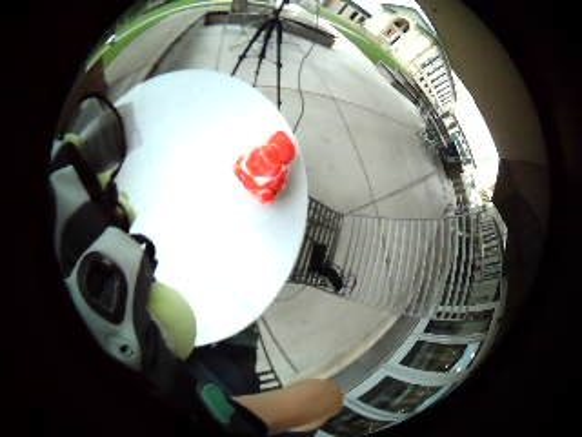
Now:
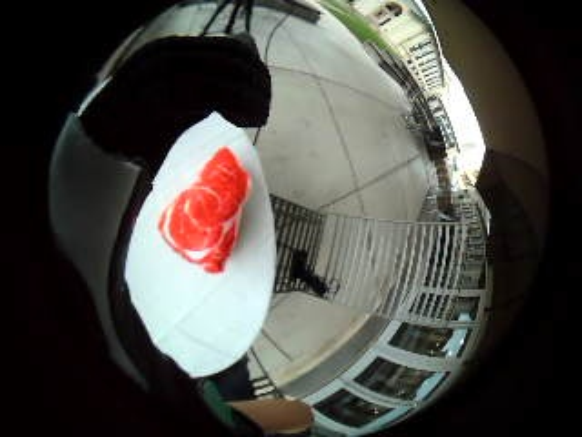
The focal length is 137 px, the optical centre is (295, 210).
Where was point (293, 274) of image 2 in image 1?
[312, 266]
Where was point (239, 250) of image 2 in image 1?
[283, 196]
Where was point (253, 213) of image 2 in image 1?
[295, 175]
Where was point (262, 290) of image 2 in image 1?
[296, 227]
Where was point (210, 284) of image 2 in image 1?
[258, 217]
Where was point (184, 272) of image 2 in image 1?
[241, 206]
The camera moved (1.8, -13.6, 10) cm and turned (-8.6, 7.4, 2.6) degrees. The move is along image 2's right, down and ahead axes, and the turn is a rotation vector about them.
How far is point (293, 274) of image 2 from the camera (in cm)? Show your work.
In image 1: (312, 266)
Lens distortion: small
With the camera's turn undone = (312, 266) rotated by (8.6, -7.4, -2.6) degrees = (296, 242)
Shift in y = 242 - 274 = -32 px
Pixels from centre = 242 - 210 = 32 px
Depth = (focal length * move down - pixels from centre * move ahead) / shift = (137 * (-13.6) - 32 * 10) / (-32) = (-1863.2 - 320) / (-32) = -2183.2 / (-32) = 68.2 cm
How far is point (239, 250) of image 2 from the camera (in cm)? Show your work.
In image 1: (283, 196)
Lens distortion: small
With the camera's turn undone = (283, 196) rotated by (8.6, -7.4, -2.6) degrees = (263, 175)
Shift in y = 175 - 250 = -75 px
Pixels from centre = 175 - 210 = -35 px
Depth = (focal length * move down - pixels from centre * move ahead) / shift = (137 * (-13.6) - (-35) * 10) / (-75) = (-1863.2 - (-350)) / (-75) = -1513.2 / (-75) = 20.2 cm
